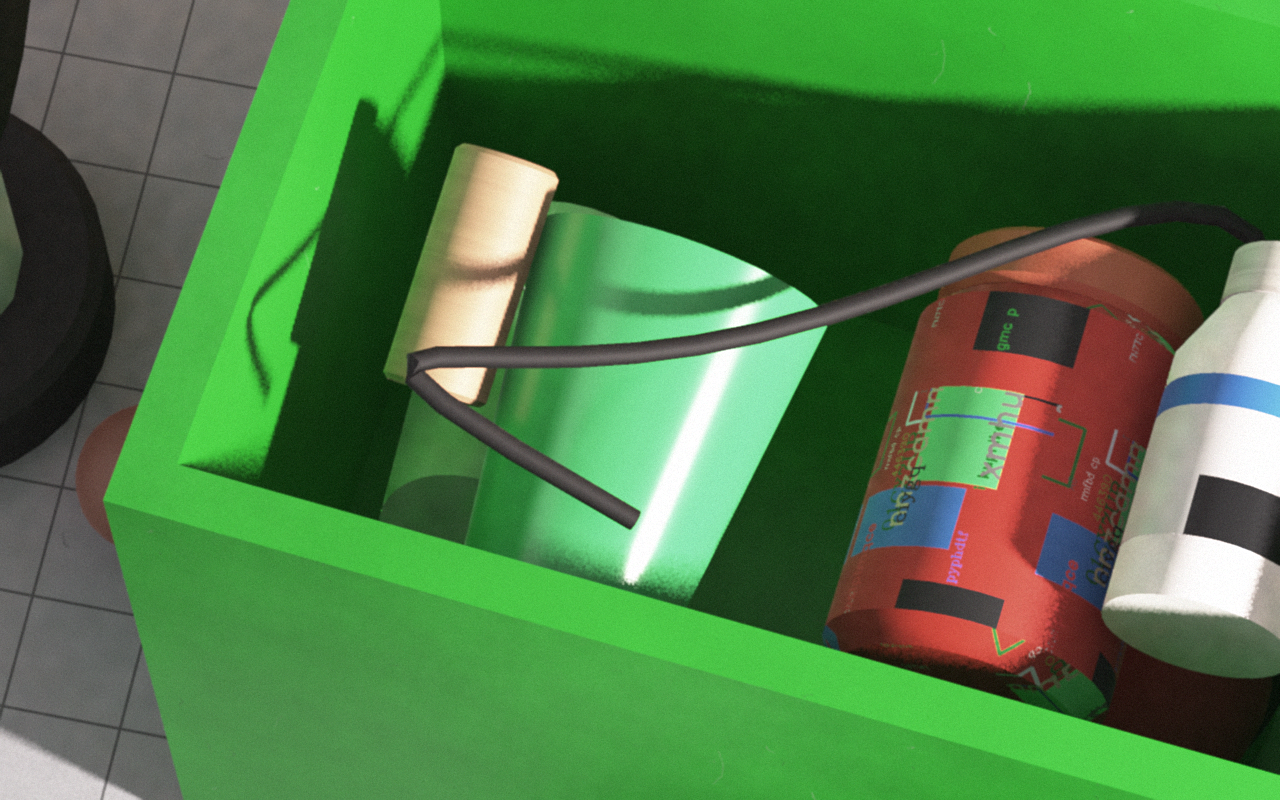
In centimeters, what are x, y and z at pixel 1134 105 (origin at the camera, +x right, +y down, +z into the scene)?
(11.8, -7.0, 117.1)

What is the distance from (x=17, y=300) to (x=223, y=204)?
20.8cm

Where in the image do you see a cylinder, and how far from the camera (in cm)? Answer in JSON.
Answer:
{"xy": [473, 264], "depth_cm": 113.8}

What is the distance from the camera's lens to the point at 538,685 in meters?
1.09

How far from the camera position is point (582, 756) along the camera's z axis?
1.13 m

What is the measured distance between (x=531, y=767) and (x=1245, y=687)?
0.17 m

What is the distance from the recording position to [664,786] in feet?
3.71

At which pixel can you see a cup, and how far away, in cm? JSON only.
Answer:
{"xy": [636, 413], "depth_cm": 112.4}

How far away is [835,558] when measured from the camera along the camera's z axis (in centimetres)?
129.8

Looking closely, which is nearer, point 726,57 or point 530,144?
point 726,57

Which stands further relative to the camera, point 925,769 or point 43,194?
point 43,194

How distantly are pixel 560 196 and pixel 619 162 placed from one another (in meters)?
0.04

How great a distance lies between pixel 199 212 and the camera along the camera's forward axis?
4.405ft

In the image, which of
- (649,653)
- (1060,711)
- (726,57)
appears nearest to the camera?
(649,653)

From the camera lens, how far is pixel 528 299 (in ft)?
3.77

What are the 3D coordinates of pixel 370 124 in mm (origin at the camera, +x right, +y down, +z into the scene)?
(-65, -67, 1186)

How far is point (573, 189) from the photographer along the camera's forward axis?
1.31m

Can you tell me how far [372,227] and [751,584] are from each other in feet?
0.49

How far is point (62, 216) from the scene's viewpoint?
130.4 cm
